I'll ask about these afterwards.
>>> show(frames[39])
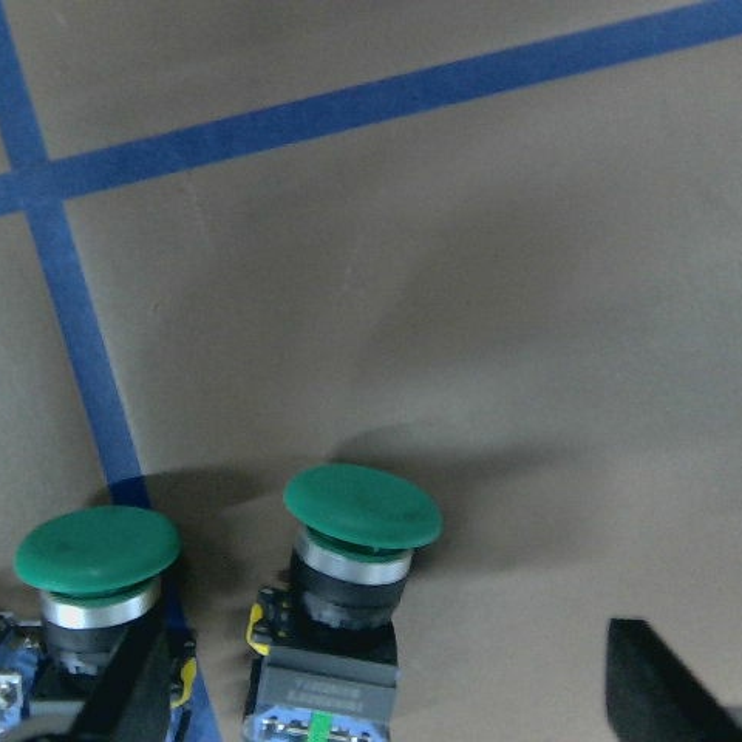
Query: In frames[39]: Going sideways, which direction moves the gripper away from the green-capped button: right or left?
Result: Right
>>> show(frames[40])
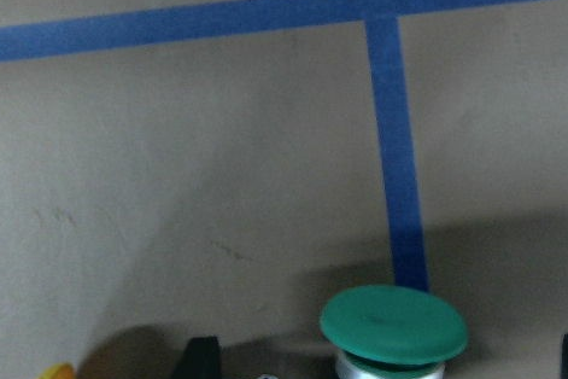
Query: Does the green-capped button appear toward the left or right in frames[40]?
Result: Right
